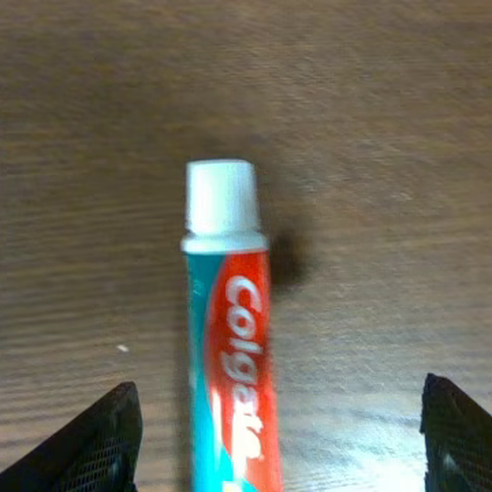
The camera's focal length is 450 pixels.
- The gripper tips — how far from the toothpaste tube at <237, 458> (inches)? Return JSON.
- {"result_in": 1.1}
